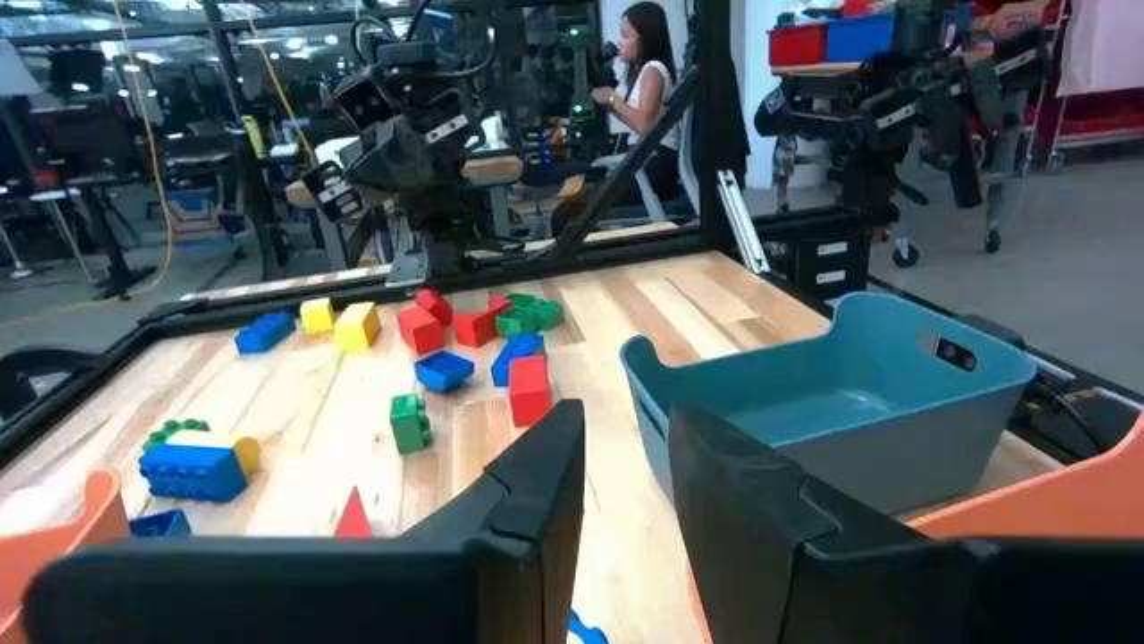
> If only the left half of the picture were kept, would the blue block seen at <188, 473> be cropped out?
no
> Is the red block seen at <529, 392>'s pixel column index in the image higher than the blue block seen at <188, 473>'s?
yes
